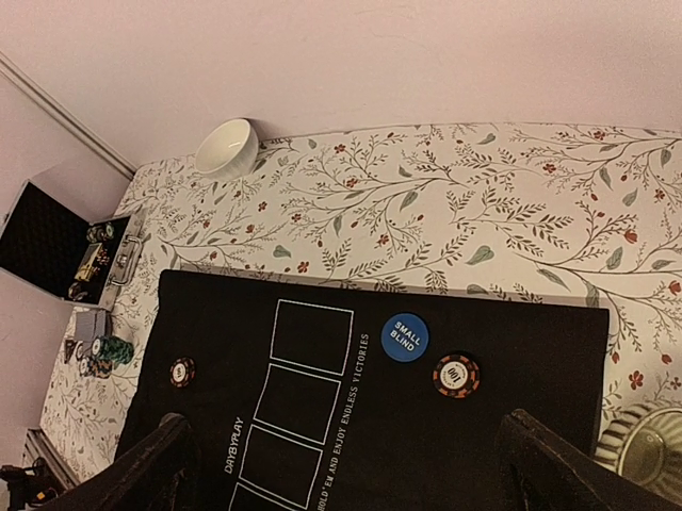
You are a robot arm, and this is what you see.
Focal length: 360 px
[request] Checking: how far is point x=231, y=491 from my camera right now?
[reply] 35.1 cm.
[request] Camera-to-point x=496, y=263 range?
[reply] 35.7 cm.
[request] what's the real distance point x=496, y=263 to point x=165, y=414
[reply] 46.6 cm.
[request] Q: distance between point x=428, y=78 and point x=135, y=186?
[reply] 71.8 cm.
